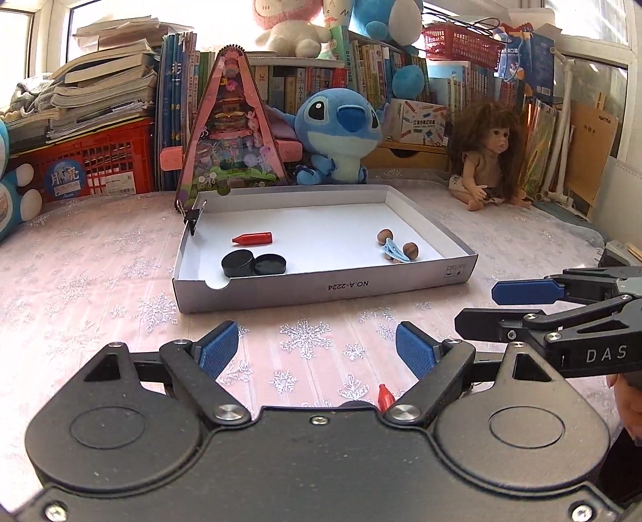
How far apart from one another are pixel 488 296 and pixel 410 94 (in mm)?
466

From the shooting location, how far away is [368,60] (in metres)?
0.540

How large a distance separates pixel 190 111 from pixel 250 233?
270 millimetres

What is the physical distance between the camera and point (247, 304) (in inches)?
9.58

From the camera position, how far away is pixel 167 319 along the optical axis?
226mm

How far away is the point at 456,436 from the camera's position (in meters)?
0.048

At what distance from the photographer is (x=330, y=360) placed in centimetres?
21.0

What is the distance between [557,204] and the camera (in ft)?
2.115

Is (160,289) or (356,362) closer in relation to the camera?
(356,362)

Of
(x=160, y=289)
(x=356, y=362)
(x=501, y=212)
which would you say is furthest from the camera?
(x=501, y=212)

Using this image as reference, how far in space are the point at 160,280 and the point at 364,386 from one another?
0.699ft

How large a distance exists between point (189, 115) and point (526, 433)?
55.4 centimetres

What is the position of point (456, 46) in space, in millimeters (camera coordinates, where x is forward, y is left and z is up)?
(539, -332, 500)

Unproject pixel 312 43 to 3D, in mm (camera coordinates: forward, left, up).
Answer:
(478, 12, 405)

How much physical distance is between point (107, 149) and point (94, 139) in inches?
1.32

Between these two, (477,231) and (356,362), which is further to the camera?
(477,231)

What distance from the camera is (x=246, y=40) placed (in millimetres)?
533

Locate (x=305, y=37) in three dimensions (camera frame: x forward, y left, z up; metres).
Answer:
(0.491, 0.028, 0.435)

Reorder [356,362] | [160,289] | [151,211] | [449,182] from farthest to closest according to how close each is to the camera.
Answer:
[449,182]
[151,211]
[160,289]
[356,362]

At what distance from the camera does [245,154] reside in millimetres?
425

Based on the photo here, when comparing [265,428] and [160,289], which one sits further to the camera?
[160,289]

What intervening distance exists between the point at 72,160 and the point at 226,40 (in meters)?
0.437

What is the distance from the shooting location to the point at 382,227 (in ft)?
1.332
